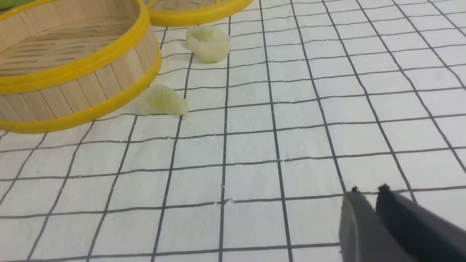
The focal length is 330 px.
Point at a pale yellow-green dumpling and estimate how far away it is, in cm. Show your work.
Location: (208, 39)
Endpoints: (187, 44), (229, 44)
Size in the image = 229 - 187 = 42 px
Actual size ≈ 5.6 cm
Distance from the camera = focal length × actual size / size in the image = 330 × 5.6 / 42 = 44.0 cm
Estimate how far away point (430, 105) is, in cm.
33.1
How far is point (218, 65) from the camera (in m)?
0.432
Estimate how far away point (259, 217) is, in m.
0.260
